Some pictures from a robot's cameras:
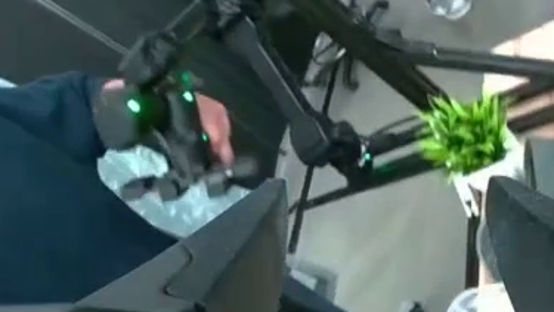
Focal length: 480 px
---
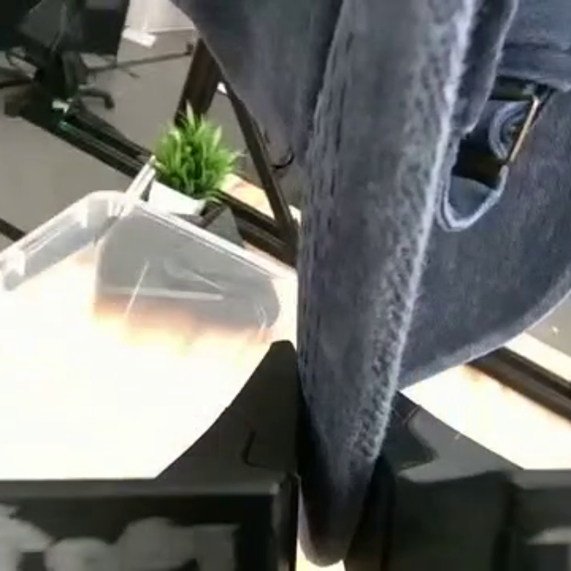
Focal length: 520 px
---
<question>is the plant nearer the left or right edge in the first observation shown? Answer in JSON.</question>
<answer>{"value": "right"}</answer>
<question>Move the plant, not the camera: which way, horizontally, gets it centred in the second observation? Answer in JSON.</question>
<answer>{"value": "right"}</answer>
